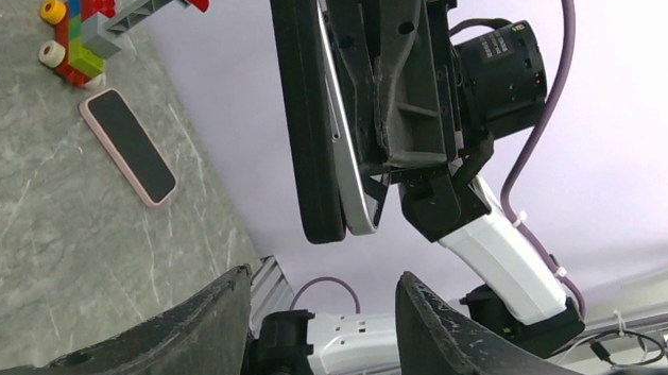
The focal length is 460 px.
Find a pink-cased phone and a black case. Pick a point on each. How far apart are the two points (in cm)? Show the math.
Pink-cased phone: pixel (129, 147), depth ≈ 57.7 cm
Black case: pixel (309, 103), depth ≈ 12.6 cm
Gap across the image ≈ 26.8 cm
Depth gap = 57.7 − 12.6 = 45.1 cm
Straight-line distance = √(gap across the image² + depth gap²) = √(26.8² + 45.1²) = 52.5 cm
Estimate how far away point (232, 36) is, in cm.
72.9
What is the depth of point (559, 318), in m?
0.47
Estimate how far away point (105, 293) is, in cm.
48.7
